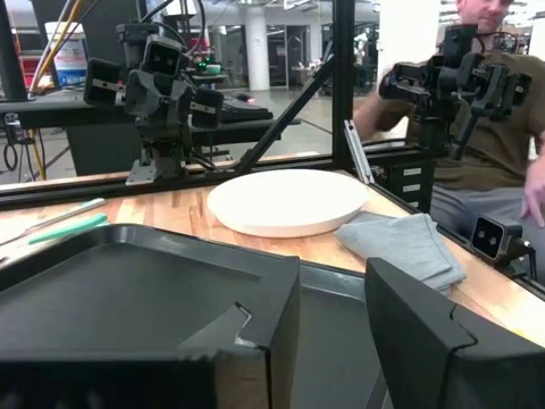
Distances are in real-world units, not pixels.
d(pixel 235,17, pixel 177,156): 434.7 centimeters
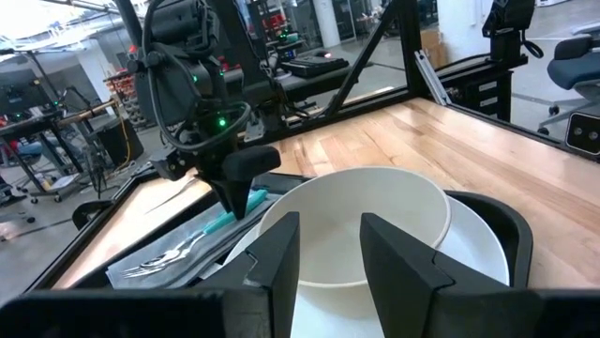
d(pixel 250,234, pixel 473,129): 40.5 centimeters
